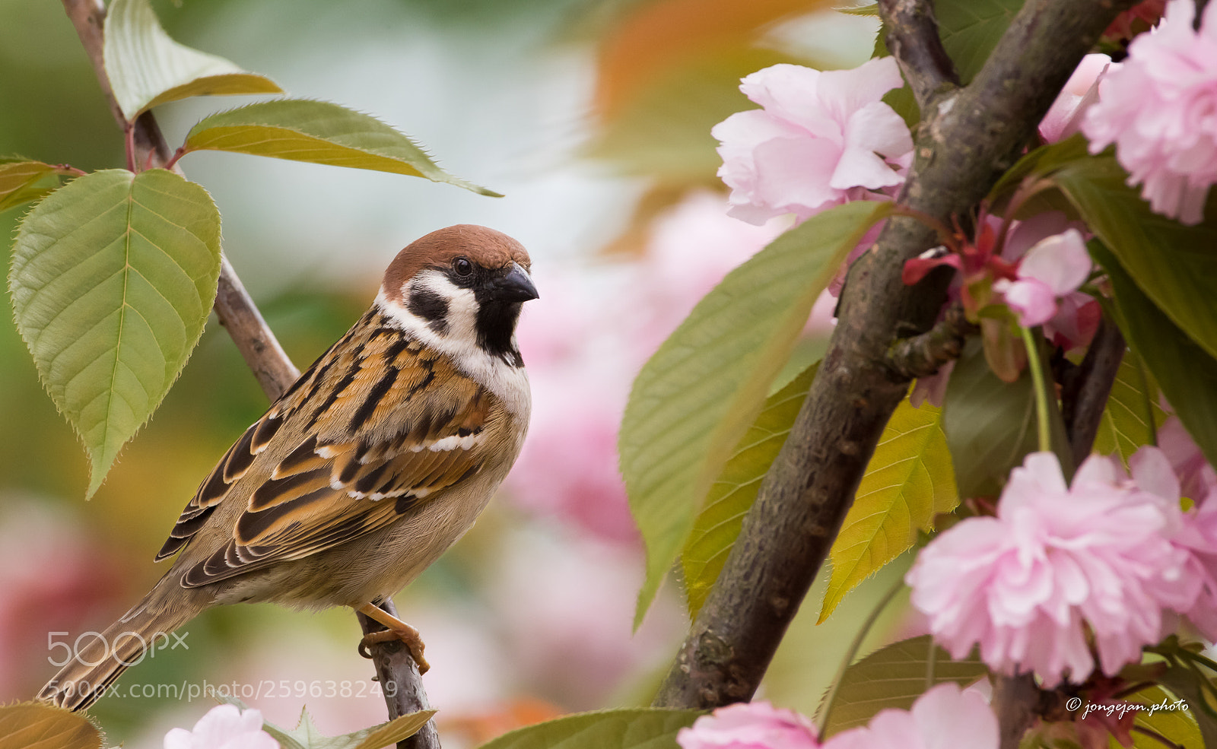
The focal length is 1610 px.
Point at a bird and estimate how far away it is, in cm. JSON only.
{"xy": [352, 461], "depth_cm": 32.6}
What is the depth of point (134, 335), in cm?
22.3
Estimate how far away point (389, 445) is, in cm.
32.9
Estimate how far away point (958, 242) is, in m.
0.179
